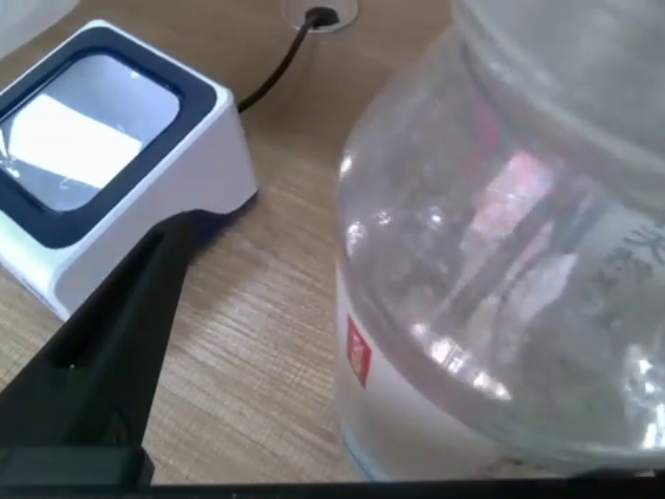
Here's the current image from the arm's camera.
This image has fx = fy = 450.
[request] Calculate the distance from point (x=158, y=435) to point (x=230, y=434). Answer in inches.
[reply] 1
[request] Answer this for the image: point (x=182, y=438) closer to the camera than point (x=216, y=236)?
[reply] Yes.
[request] What's the straight distance from point (x=216, y=236) over to point (x=302, y=471) (inches)?
[reply] 4
